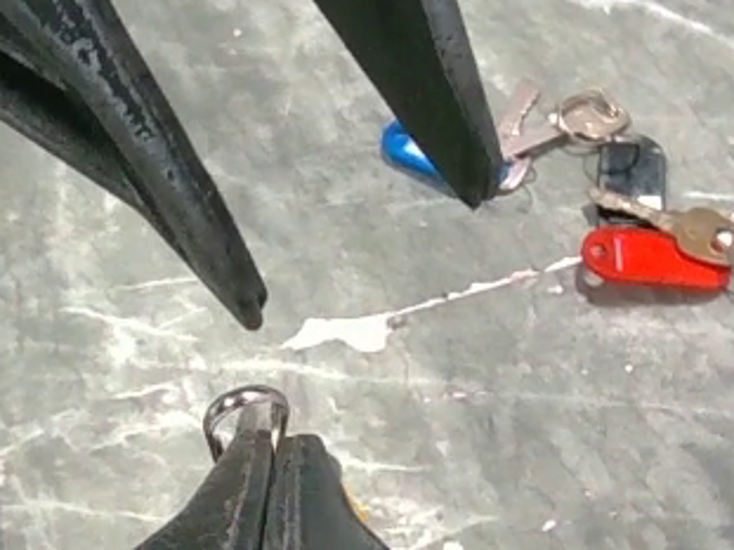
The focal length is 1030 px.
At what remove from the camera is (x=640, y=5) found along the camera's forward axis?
0.409 meters

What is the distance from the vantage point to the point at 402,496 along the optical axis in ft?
1.005

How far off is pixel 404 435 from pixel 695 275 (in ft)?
0.351

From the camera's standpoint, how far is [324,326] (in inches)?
13.45

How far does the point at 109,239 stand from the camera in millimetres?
370

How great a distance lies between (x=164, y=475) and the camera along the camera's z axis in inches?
12.45

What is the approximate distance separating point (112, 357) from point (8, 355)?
0.123 feet

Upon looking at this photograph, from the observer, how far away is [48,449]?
0.325 m

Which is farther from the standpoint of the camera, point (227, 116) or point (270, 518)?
point (227, 116)

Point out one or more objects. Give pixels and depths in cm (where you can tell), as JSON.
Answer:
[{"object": "red-tagged key", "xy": [640, 258], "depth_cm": 33.5}, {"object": "keyring", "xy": [244, 402]}]

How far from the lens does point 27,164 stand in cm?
39.4

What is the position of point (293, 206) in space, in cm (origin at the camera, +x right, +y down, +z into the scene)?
(-2.7, -2.4, 37.1)

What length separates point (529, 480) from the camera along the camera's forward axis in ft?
1.003

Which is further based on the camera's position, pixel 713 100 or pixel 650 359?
pixel 713 100

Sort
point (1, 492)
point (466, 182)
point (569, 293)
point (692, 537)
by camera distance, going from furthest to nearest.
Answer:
point (569, 293) → point (1, 492) → point (692, 537) → point (466, 182)

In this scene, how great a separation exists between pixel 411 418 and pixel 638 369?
7.2 centimetres

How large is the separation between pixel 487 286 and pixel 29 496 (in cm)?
16.3

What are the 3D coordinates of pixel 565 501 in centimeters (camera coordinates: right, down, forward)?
(5.8, 6.7, 30.1)
